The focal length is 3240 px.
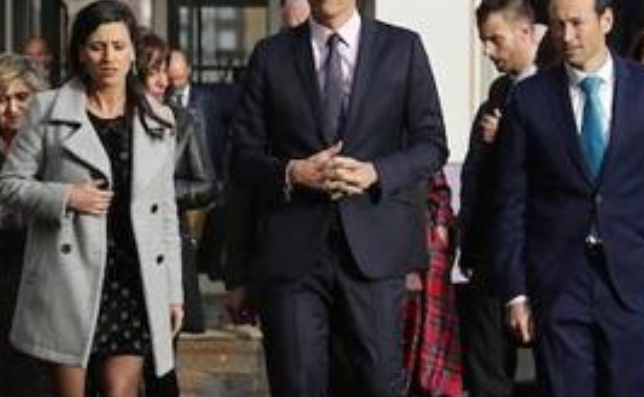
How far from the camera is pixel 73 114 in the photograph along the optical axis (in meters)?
9.59

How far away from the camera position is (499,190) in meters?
10.0

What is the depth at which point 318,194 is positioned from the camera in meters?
9.96

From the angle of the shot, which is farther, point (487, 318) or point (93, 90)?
point (487, 318)

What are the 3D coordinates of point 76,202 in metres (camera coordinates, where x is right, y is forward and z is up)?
(-0.71, 9.38, -0.01)

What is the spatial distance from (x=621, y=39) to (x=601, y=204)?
33.6 ft

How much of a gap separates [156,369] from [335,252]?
77 centimetres

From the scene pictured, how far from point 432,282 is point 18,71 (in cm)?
172

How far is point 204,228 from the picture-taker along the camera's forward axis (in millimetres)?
13404

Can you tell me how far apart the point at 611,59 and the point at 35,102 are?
180 cm

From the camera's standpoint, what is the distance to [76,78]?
972 centimetres

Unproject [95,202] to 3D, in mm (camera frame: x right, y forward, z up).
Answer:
(-653, 9376, -11)

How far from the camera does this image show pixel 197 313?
12.3 m

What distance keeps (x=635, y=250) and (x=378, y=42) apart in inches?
40.9

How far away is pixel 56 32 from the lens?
79.7 feet

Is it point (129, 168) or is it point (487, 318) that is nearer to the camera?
point (129, 168)

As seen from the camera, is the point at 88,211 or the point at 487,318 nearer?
the point at 88,211

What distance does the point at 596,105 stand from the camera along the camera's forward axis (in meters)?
9.96

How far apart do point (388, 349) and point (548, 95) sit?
94cm

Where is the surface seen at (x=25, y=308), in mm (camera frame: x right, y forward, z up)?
(-867, 9516, -323)

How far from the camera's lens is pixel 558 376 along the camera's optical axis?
9860 millimetres
